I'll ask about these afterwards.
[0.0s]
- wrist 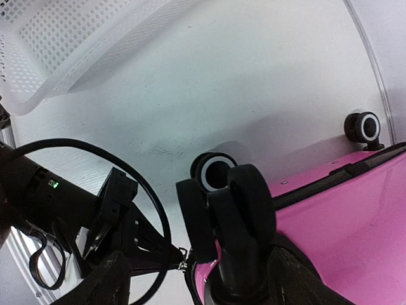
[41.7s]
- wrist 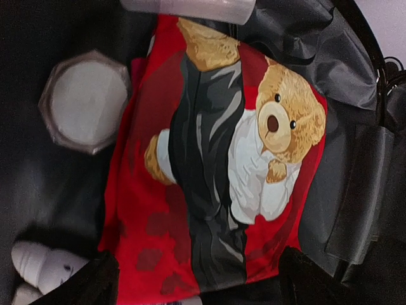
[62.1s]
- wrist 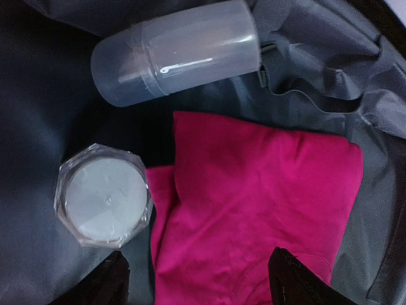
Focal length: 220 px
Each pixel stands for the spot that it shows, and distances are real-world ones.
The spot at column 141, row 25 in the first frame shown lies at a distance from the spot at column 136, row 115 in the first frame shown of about 14.4 centimetres.
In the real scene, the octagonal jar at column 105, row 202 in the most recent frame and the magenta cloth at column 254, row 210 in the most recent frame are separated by 11.2 centimetres, point to point.
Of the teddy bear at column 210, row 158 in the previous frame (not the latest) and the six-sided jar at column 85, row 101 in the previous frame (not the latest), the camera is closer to the six-sided jar.
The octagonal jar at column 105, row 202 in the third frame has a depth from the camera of 12.5 centimetres.
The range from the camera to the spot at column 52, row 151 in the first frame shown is 28.1 centimetres.
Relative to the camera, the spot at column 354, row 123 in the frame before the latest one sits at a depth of 26.8 centimetres.
